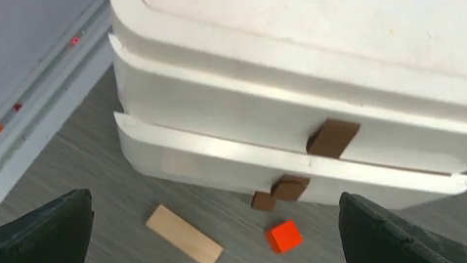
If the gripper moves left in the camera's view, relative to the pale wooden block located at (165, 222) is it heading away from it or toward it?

toward it

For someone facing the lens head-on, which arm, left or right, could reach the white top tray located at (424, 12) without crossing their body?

left

